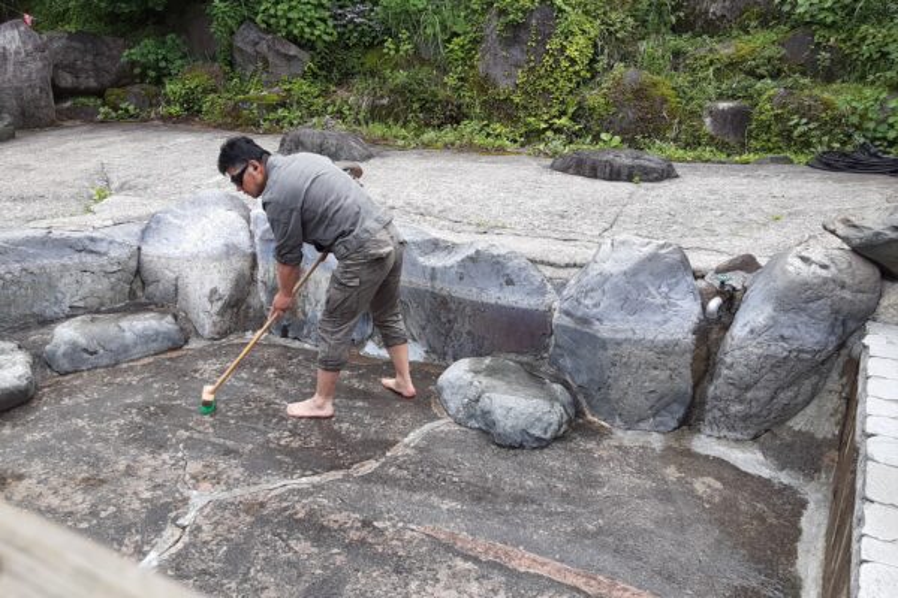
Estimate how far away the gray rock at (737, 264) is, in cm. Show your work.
Edges: (714, 268), (761, 266)
Physical size ≈ 26.2 cm
Apparent size = √((761 − 714)² + (268 − 266)²) = 47 px
Focal length ≈ 760 px
Depth = focal length × physical size ÷ apparent size = 760 × 26.2 ÷ 47 = 423.7 cm
